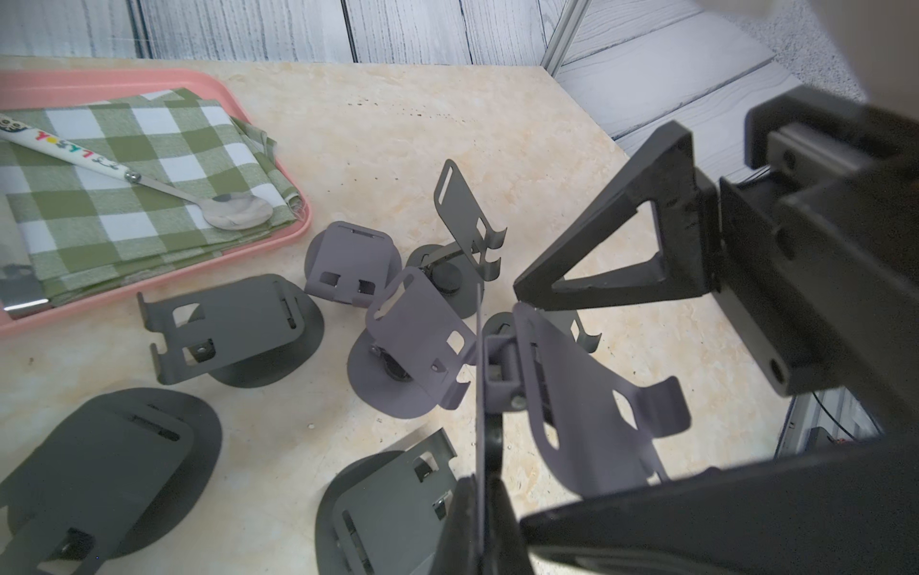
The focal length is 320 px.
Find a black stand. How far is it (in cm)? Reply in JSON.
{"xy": [247, 338], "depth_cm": 21.6}
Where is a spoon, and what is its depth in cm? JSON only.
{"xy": [237, 210], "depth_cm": 25.7}
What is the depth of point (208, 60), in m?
0.35
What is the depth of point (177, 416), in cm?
19.5
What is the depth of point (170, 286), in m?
0.23
